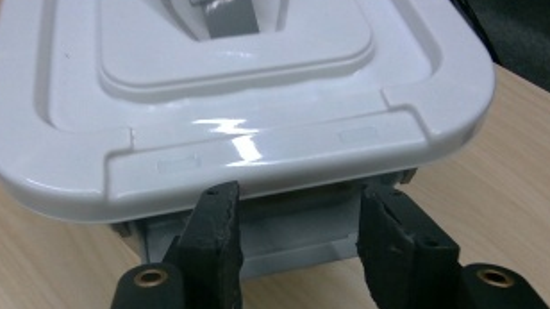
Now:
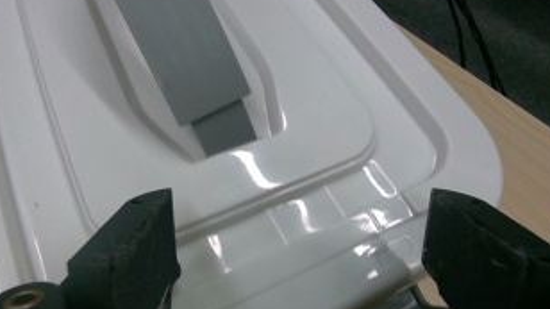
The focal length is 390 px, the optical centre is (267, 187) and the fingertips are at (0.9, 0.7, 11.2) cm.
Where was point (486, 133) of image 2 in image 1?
[485, 55]
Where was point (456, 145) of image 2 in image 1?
[450, 61]
